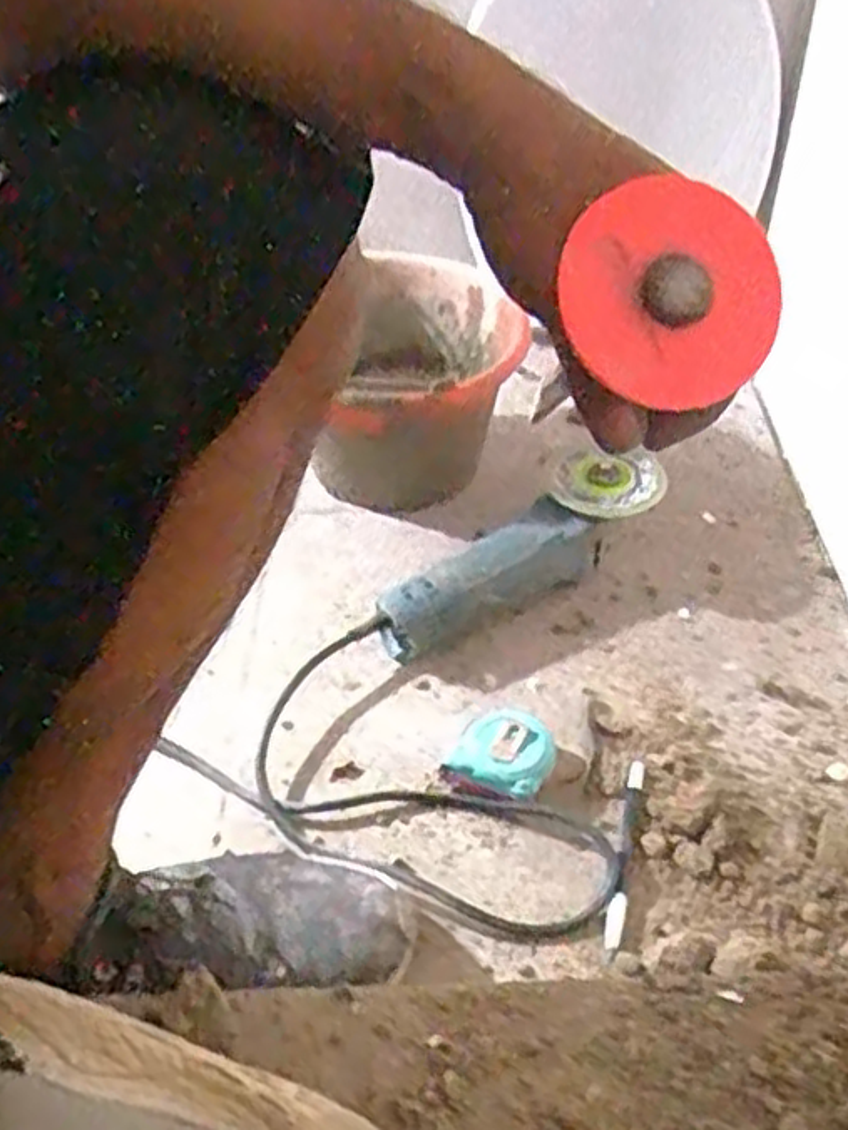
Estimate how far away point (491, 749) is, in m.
0.706
